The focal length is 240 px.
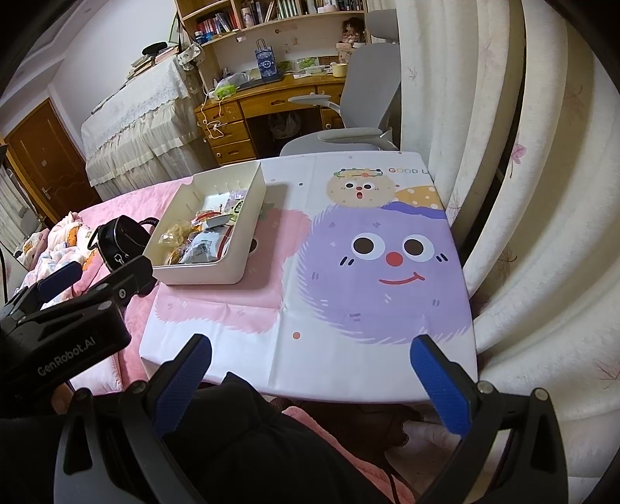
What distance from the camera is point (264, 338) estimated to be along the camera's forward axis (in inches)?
15.03

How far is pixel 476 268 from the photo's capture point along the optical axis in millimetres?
330

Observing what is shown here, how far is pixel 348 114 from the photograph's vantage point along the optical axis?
96.4 cm

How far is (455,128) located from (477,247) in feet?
0.79

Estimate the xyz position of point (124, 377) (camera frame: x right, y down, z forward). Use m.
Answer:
(-0.557, 0.330, 0.486)

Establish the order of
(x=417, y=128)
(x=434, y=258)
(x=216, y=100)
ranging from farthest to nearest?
(x=216, y=100)
(x=417, y=128)
(x=434, y=258)

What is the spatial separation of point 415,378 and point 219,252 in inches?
15.25

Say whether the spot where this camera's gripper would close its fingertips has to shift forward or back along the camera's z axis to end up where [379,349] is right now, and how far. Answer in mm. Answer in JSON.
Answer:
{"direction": "forward", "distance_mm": 213}

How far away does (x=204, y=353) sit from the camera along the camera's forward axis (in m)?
0.11

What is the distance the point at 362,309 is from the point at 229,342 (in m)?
0.24

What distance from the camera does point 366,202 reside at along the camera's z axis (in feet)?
1.69

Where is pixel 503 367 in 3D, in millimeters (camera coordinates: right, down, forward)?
(286, 150, 242)

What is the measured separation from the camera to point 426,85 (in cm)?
44.7

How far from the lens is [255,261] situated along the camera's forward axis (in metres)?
0.47

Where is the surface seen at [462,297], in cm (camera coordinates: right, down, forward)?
(26.8, 5.4, 35.8)

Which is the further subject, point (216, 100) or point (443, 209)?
point (216, 100)

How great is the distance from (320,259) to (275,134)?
1.58 meters

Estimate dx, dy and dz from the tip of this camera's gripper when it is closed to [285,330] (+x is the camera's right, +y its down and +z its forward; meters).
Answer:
(-0.045, 0.070, 0.255)

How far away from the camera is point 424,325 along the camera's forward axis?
34.8 centimetres

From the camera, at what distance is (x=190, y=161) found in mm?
1434

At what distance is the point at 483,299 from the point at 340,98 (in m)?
1.25

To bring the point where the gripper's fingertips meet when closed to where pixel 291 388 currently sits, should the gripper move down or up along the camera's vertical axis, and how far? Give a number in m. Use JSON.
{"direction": "down", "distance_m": 0.150}

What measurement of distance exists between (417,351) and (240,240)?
1.278ft

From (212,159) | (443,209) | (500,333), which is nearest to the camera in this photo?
(500,333)

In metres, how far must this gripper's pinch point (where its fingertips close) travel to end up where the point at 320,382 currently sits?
0.24

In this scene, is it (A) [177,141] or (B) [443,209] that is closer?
(B) [443,209]
